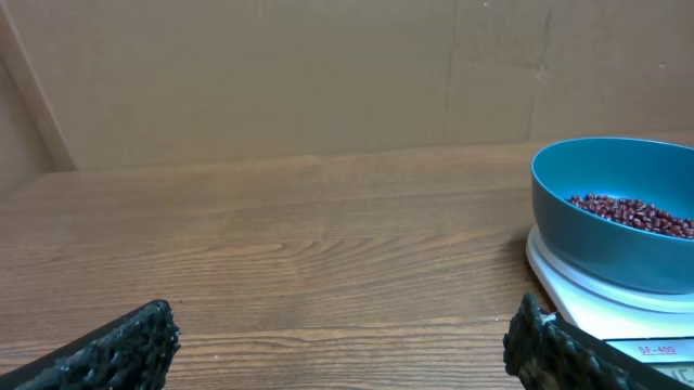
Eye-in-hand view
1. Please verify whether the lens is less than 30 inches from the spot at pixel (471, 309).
yes
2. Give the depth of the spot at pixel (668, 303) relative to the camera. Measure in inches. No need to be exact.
That's 10 inches.
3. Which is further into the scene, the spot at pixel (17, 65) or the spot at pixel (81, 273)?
That's the spot at pixel (17, 65).
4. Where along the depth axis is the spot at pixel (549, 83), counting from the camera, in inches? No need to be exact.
23 inches or so.
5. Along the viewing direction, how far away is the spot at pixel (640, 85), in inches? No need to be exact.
Maybe 23 inches.
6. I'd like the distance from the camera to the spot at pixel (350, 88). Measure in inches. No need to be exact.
23 inches.
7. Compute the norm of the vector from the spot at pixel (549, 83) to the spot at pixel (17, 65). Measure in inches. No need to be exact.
About 33 inches, straight-line.
